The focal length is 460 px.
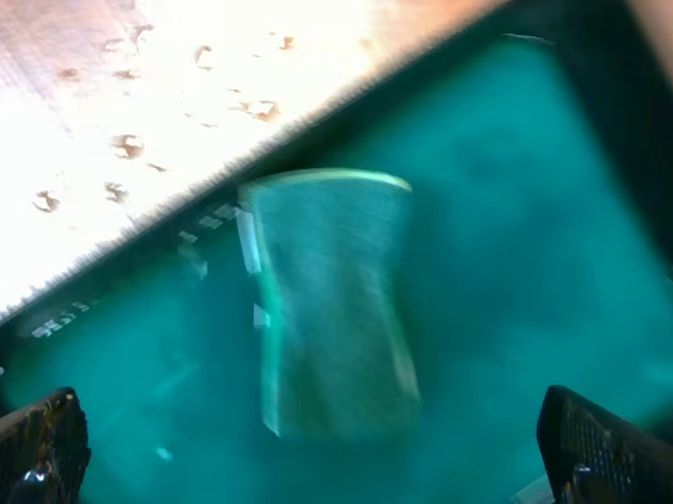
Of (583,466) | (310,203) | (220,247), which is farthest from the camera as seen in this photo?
(220,247)

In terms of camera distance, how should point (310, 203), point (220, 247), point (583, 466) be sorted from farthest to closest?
1. point (220, 247)
2. point (310, 203)
3. point (583, 466)

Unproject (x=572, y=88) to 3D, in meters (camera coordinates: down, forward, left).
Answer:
(-0.066, 0.187, -0.095)

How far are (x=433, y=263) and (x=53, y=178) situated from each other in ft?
0.502

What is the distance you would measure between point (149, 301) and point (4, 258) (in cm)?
5.8

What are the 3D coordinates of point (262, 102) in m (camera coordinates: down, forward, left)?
(-0.058, 0.176, 0.029)

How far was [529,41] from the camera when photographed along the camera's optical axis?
7.27 inches

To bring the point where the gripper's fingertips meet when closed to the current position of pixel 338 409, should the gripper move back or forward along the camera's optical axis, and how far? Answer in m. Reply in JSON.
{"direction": "forward", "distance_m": 0.084}

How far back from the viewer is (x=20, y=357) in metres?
0.170

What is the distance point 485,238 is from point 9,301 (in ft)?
0.628

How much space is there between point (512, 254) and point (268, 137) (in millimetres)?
109

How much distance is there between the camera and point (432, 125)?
7.21 inches

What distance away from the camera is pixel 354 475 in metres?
0.189

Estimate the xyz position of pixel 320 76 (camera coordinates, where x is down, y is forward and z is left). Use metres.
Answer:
(-0.069, 0.178, 0.006)

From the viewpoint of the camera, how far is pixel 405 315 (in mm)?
187

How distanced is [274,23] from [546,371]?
18.0cm

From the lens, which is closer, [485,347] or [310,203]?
[310,203]

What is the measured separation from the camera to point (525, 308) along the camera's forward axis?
0.192 m

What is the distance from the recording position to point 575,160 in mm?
190

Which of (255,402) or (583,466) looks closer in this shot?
(583,466)

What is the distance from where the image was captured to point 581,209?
0.191 meters

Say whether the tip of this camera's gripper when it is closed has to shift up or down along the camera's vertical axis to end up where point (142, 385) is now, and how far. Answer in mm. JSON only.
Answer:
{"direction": "down", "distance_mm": 19}

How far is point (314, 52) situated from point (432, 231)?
85 millimetres

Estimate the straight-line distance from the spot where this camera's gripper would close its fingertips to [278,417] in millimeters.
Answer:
94

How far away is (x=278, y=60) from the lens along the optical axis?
0.576ft

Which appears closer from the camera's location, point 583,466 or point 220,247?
point 583,466

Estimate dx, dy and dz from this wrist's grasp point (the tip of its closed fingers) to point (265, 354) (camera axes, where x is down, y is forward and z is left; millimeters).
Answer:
(7, 87, 23)
